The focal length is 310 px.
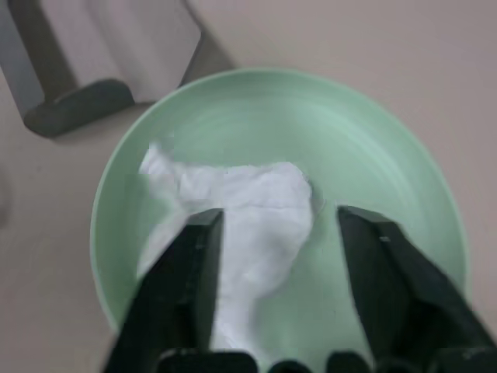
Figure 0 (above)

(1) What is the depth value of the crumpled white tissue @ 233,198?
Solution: 17.0 cm
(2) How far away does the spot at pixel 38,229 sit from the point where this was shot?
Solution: 15.9 cm
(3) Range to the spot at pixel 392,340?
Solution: 7.4 cm
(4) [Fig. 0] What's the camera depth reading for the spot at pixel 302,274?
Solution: 17.3 cm
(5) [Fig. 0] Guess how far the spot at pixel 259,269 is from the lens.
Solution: 16.0 cm
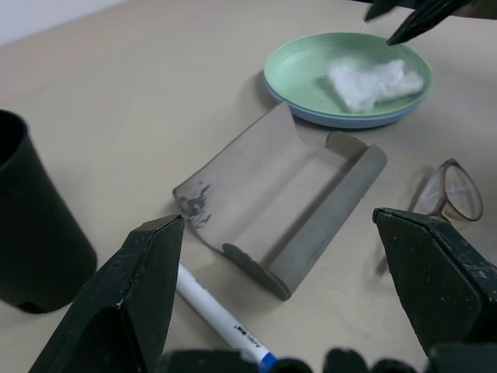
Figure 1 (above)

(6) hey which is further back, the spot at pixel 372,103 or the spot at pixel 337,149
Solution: the spot at pixel 372,103
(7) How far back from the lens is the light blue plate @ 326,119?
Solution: 30.9 cm
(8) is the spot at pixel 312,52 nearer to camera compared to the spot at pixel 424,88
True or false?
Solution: false
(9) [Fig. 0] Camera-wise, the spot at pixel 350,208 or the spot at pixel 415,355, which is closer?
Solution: the spot at pixel 415,355
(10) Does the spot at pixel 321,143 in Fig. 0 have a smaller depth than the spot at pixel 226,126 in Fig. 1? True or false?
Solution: true
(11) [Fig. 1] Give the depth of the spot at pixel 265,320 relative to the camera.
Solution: 19.6 cm
